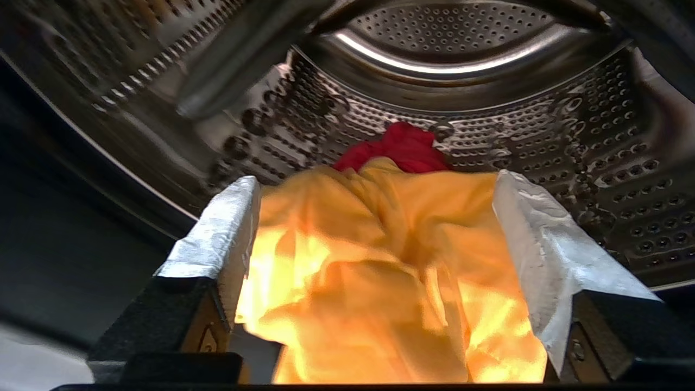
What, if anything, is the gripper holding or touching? The gripper's fingers are open on either side of a yellow-orange piece of fabric, but it is unclear whether they are touching it.
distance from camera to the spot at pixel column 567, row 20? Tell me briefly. 46.0 centimeters from the camera.
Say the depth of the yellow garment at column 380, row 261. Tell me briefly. Maybe 20.8 centimeters.
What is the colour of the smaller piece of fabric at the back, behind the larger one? Red
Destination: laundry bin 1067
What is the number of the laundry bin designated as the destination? 1067
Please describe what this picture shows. The picture shows a two-fingered gripper with whitish coverings on its tips reaching into a perforated metal drum that contains yellow-orange and red fabric.
